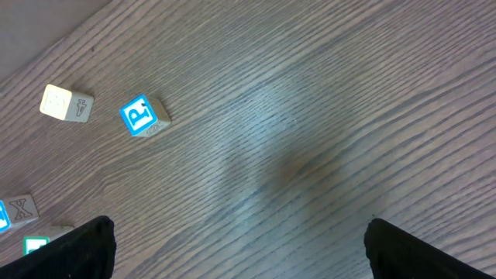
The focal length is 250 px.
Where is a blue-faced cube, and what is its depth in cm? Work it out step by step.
Location: (143, 113)
Opposite edges: (127, 126), (162, 106)
Apparent size = √((162 - 127)² + (126 - 106)²) = 40 px
True size ≈ 3.8 cm
Depth = focal length × true size / apparent size = 250 × 3.8 / 40 = 23.8 cm
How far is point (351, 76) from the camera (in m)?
0.234
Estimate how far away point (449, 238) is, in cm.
22.0
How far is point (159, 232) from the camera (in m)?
0.262
